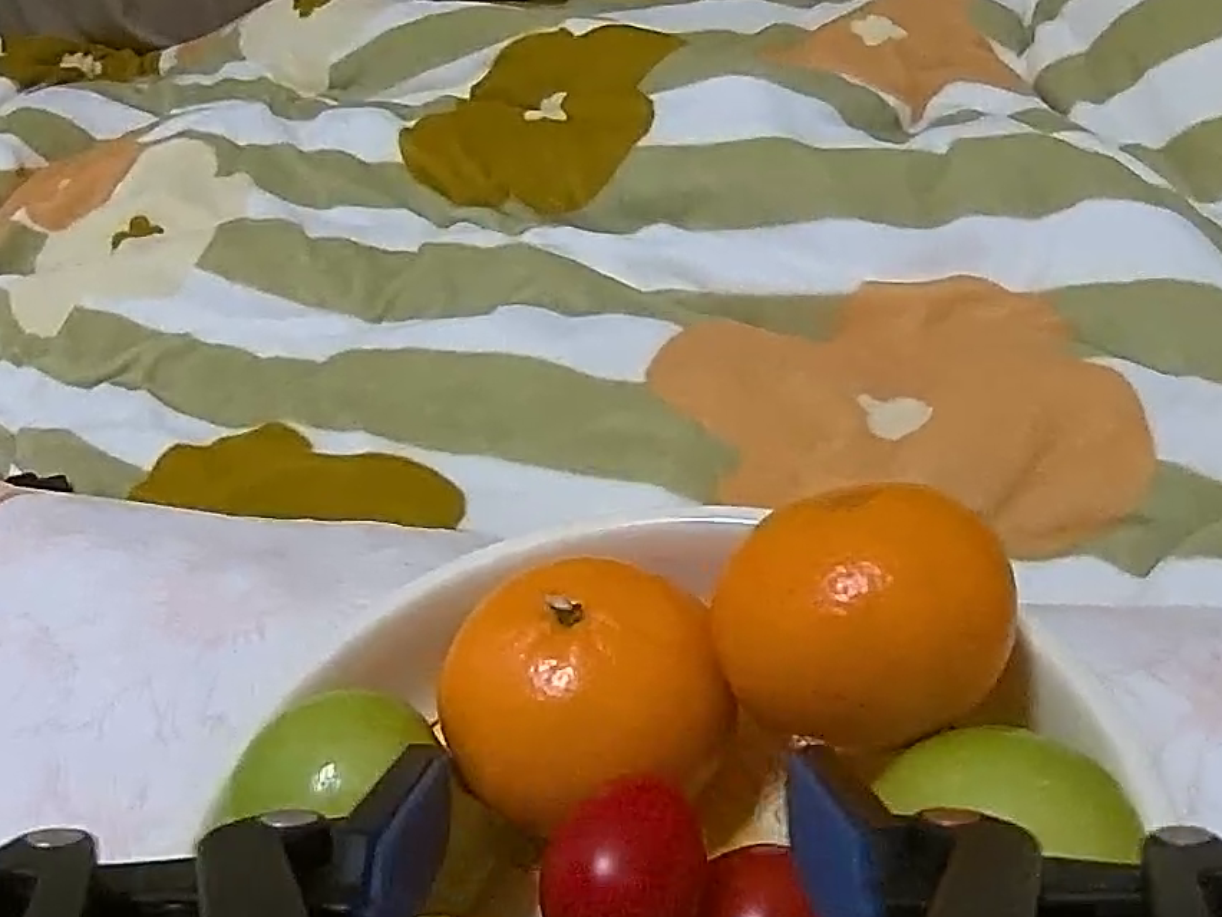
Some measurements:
Input: Before I pick it up, is the large orange seen at [868, 607] wider than 1 inch?
Output: Yes
